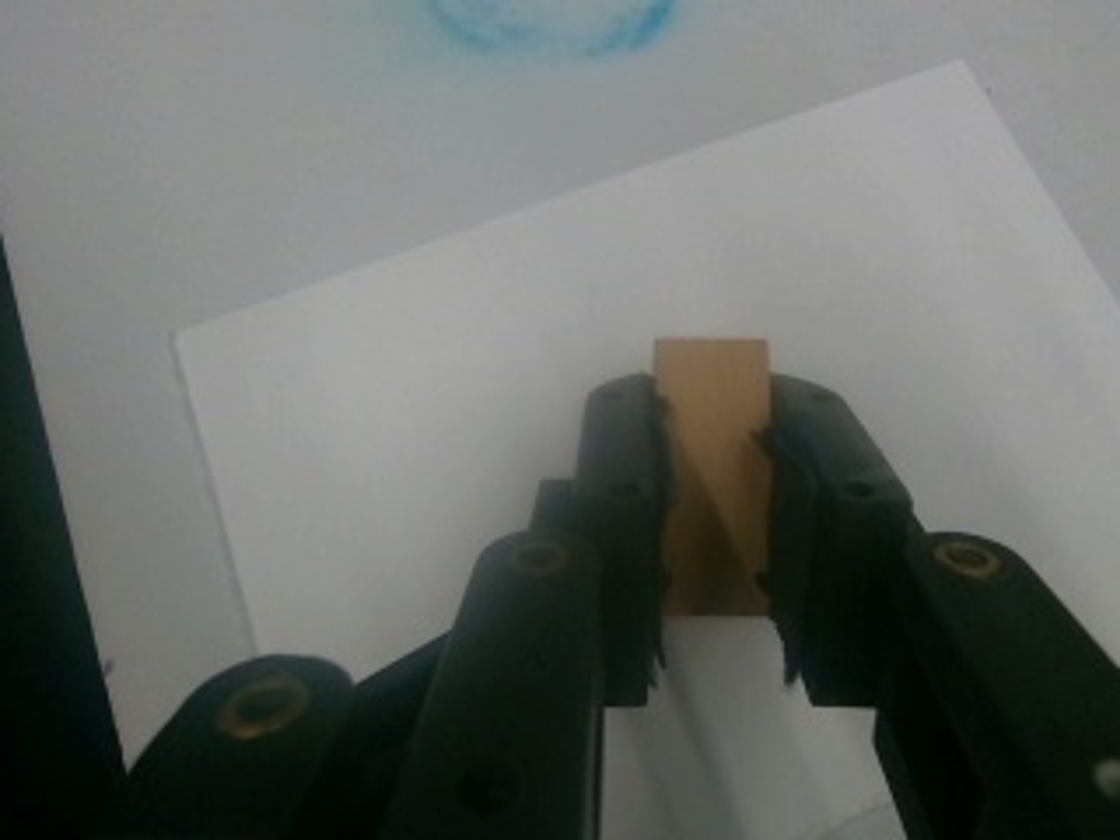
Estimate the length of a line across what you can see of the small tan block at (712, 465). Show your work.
Real span ≈ 3.4 cm
Edges: (712, 341), (712, 614)
Apparent span = 614 - 341 = 273 px
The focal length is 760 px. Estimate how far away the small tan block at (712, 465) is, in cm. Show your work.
Depth = focal length * real span / apparent span = 760 * 3.4 / 273 = 9.5 cm
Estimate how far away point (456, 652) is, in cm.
6.1
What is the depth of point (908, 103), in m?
0.138
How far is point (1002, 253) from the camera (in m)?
0.130
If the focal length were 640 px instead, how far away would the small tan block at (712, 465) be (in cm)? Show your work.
Depth = focal length * real span / apparent span = 640 * 3.4 / 273 = 8.0 cm
